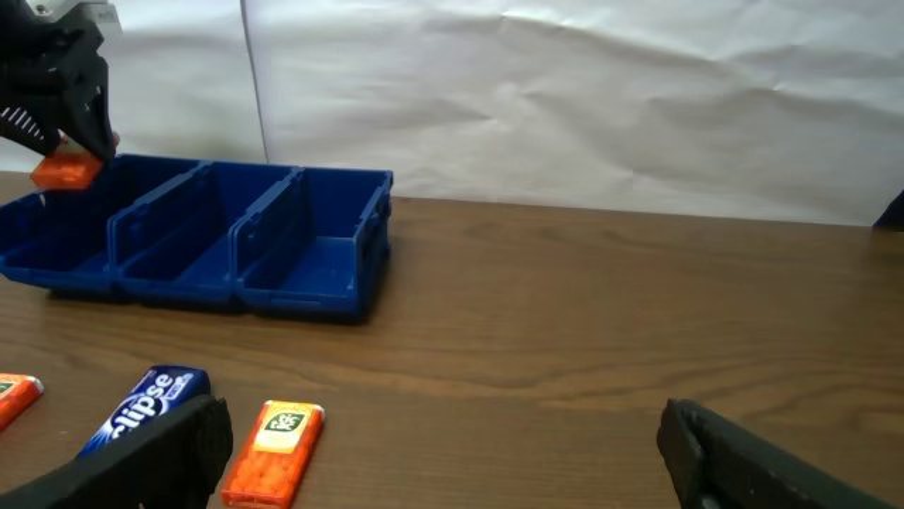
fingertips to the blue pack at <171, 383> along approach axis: 14.1 cm
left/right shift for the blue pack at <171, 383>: left: 17.8 cm
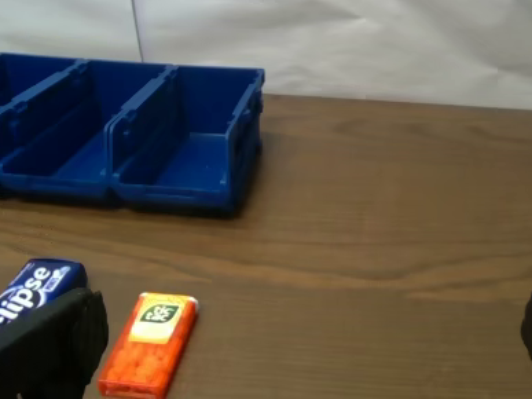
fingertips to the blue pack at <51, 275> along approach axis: 14.2 cm
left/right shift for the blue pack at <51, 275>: left: 17.7 cm
